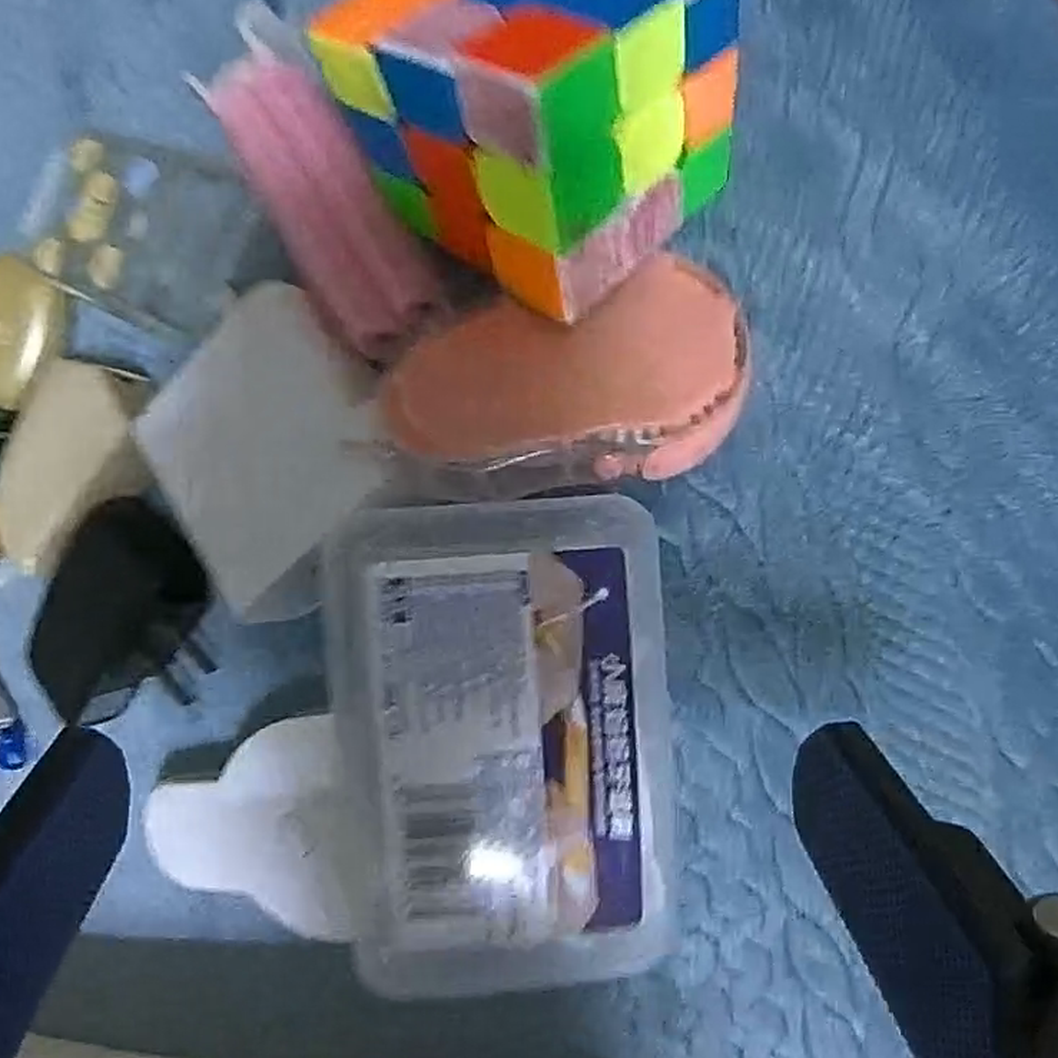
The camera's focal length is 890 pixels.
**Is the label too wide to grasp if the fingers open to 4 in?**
No.

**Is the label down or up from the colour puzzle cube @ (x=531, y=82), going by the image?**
Down.

